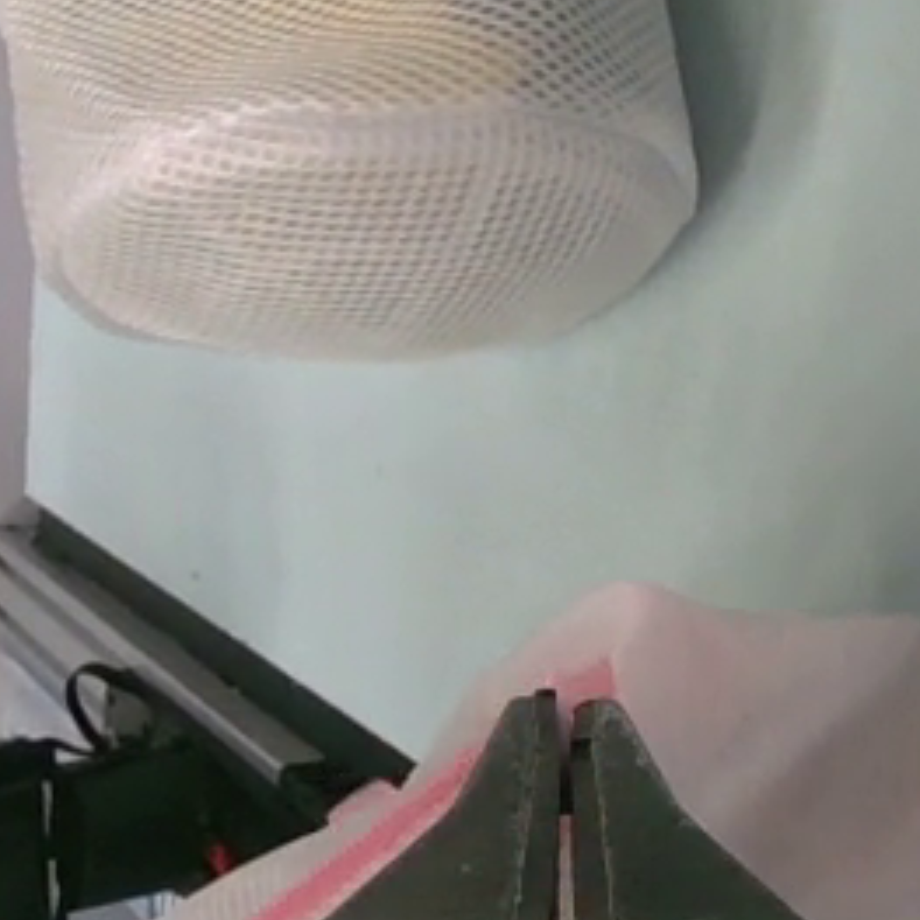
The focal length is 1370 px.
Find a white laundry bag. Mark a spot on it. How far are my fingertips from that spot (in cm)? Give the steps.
Where the fingertips would meet: at (571, 717), depth ≈ 14.9 cm
White laundry bag: at (330, 8), depth ≈ 30.3 cm
Ahead = object depth - fingertip depth = 30.3 - 14.9 = 15.4 cm
Right of the fingertips ≈ -5.5 cm
Down from the fingertips ≈ -14.0 cm
Straight-line distance = √(ahead² + right² + down²) = √(15.4² + (-5.5)² + (-14.0)²) = 21.5 cm
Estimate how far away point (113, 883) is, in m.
0.552
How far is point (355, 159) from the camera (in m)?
0.279
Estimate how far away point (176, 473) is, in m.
0.623
